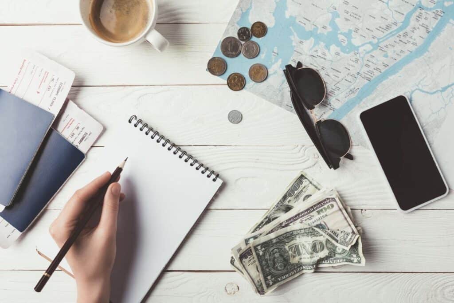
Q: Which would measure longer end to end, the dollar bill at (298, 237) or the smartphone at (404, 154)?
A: The dollar bill is the bigger object.
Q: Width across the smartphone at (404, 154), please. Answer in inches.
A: Something like 2.6 inches.
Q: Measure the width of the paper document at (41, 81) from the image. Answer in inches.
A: Probably around 2.9 inches.
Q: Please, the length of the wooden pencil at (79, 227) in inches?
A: I make the wooden pencil at (79, 227) about 7.4 inches.
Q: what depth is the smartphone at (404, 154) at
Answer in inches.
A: Somewhere near 26.8 inches.
